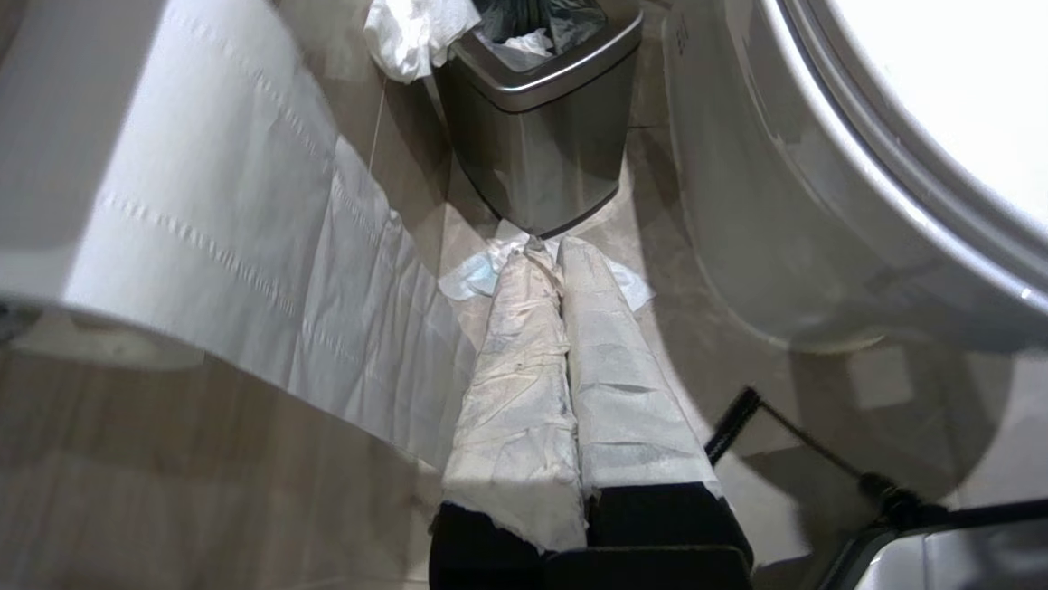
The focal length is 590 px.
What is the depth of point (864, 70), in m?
0.322
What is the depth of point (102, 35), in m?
0.144
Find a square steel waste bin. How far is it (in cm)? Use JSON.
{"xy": [538, 120], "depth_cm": 59.2}
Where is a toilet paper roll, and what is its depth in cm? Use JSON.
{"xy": [160, 218], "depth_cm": 14.3}
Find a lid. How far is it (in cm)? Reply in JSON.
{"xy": [944, 43], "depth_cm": 31.3}
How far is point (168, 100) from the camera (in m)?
0.146
